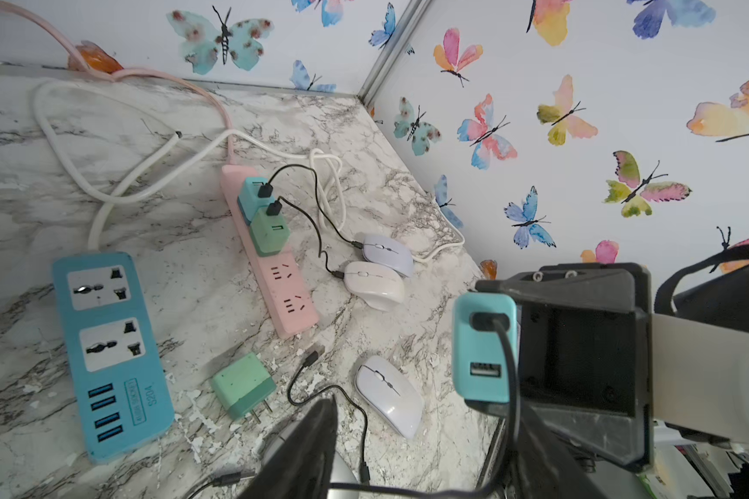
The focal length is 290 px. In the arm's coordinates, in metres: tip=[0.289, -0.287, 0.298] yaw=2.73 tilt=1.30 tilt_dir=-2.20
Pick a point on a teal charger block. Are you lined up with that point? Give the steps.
Teal charger block: at (480, 372)
Going straight down, the gripper lands at: (222, 487)
Gap right in the picture ≈ 0.027 m
Gap up in the picture ≈ 0.016 m
Picture right, in the arm's axes = (cos(yaw), sin(yaw)) = (cos(2.73), sin(2.73)) = (-0.916, 0.400)
Picture up, in the arm's axes = (-sin(yaw), cos(yaw)) = (-0.400, -0.916)
Move = gap right × picture right + gap up × picture up = 0.027 × (-0.916, 0.400) + 0.016 × (-0.400, -0.916) = (-0.031, -0.004) m
New position = tip + move = (0.289, -0.287) + (-0.031, -0.004) = (0.258, -0.291) m
Length of the move = √((-0.031)² + (-0.004)²) = 0.031 m
Lined up (within 0.02 m)? 0.031 ≥ 0.02, so no
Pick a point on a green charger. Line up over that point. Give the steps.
Green charger: at (241, 384)
Going straight down, the gripper lands at: (222, 487)
Gap right in the picture ≈ -0.017 m (measured parallel to the ground, though from here the point appears right of the landing spot)
Gap up in the picture ≈ 0.072 m
Picture right, in the arm's axes = (cos(yaw), sin(yaw)) = (cos(2.73), sin(2.73)) = (-0.916, 0.400)
Picture up, in the arm's axes = (-sin(yaw), cos(yaw)) = (-0.400, -0.916)
Move = gap right × picture right + gap up × picture up = -0.017 × (-0.916, 0.400) + 0.072 × (-0.400, -0.916) = (-0.013, -0.073) m
New position = tip + move = (0.289, -0.287) + (-0.013, -0.073) = (0.276, -0.360) m
Length of the move = √((-0.013)² + (-0.073)²) = 0.074 m
Already lined up (within 0.02 m)? 0.074 ≥ 0.02, so no
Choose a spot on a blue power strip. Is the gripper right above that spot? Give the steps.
Blue power strip: at (123, 397)
Going straight down, the gripper lands at: (222, 487)
Gap right in the picture ≈ -0.096 m
Gap up in the picture ≈ 0.047 m
Picture right, in the arm's axes = (cos(yaw), sin(yaw)) = (cos(2.73), sin(2.73)) = (-0.916, 0.400)
Picture up, in the arm's axes = (-sin(yaw), cos(yaw)) = (-0.400, -0.916)
Move = gap right × picture right + gap up × picture up = -0.096 × (-0.916, 0.400) + 0.047 × (-0.400, -0.916) = (0.069, -0.081) m
New position = tip + move = (0.289, -0.287) + (0.069, -0.081) = (0.358, -0.368) m
Length of the move = √(0.069² + (-0.081)²) = 0.106 m
Lined up (within 0.02 m)? 0.106 ≥ 0.02, so no
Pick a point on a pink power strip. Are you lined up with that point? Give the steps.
Pink power strip: at (281, 283)
Going straight down, the gripper lands at: (222, 487)
Gap right in the picture ≈ -0.014 m (measured parallel to the ground, though from here the point appears right of the landing spot)
Gap up in the picture ≈ 0.183 m
Picture right, in the arm's axes = (cos(yaw), sin(yaw)) = (cos(2.73), sin(2.73)) = (-0.916, 0.400)
Picture up, in the arm's axes = (-sin(yaw), cos(yaw)) = (-0.400, -0.916)
Move = gap right × picture right + gap up × picture up = -0.014 × (-0.916, 0.400) + 0.183 × (-0.400, -0.916) = (-0.060, -0.173) m
New position = tip + move = (0.289, -0.287) + (-0.060, -0.173) = (0.229, -0.460) m
Length of the move = √((-0.060)² + (-0.173)²) = 0.183 m
Lined up (within 0.02 m)? 0.183 ≥ 0.02, so no
